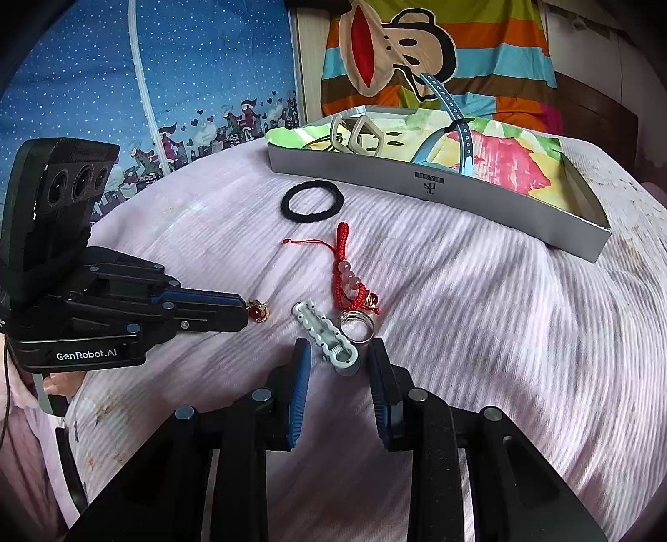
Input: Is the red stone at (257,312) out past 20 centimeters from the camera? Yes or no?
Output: No
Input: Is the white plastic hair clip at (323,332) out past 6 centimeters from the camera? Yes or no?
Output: Yes
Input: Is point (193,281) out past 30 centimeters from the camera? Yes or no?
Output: No
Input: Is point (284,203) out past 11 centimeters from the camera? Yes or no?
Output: Yes
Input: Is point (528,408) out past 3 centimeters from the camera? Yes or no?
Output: Yes
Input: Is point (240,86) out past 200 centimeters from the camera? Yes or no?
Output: No
